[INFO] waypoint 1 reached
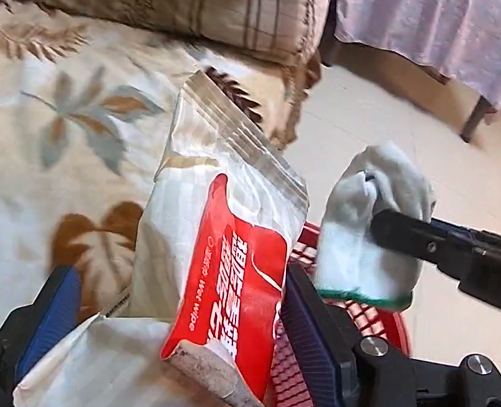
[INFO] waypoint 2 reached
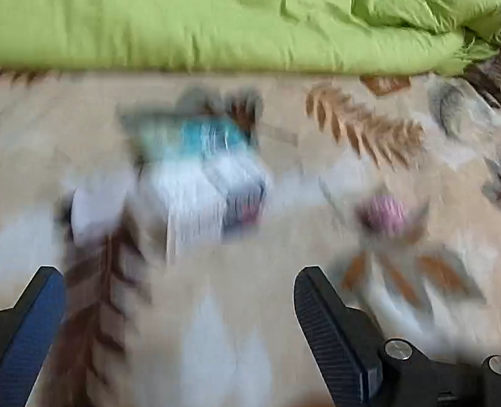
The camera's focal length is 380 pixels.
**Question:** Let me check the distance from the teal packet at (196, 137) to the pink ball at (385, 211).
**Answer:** 6.0 inches.

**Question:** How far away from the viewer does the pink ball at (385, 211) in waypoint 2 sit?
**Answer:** 10.7 inches.

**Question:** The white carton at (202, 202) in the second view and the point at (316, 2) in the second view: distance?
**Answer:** 16.6 inches.

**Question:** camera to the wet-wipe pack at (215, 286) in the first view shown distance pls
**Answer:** 3.5 inches.

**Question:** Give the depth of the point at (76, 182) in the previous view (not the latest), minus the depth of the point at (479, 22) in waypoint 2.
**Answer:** -11.8 inches.

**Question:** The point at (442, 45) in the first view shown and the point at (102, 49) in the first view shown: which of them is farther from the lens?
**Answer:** The point at (442, 45) in the first view shown.

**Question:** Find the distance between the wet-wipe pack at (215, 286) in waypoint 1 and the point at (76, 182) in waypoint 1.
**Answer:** 9.1 inches.

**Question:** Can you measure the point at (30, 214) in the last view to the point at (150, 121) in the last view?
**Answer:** 5.9 inches.

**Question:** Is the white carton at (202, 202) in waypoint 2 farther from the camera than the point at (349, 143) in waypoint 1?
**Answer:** No.

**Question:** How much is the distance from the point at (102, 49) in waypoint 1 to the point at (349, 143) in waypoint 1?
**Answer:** 42.5 inches.

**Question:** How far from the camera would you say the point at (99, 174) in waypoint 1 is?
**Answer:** 11.6 inches.

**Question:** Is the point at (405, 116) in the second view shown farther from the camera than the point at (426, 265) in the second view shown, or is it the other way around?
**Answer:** The point at (405, 116) in the second view shown.

